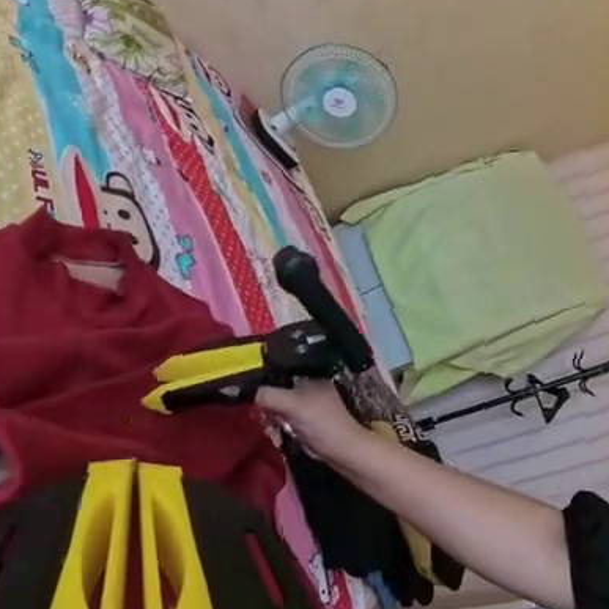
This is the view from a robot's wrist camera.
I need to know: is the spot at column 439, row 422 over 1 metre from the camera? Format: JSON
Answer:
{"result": true}
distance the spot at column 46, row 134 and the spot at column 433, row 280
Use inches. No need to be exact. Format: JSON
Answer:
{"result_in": 80}
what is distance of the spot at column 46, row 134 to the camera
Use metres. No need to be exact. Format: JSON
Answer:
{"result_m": 0.47}
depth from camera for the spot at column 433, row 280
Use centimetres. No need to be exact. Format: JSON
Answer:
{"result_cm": 228}
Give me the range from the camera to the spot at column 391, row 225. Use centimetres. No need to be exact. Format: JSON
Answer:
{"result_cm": 238}
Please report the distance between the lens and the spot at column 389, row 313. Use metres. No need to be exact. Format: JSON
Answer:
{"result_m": 2.29}
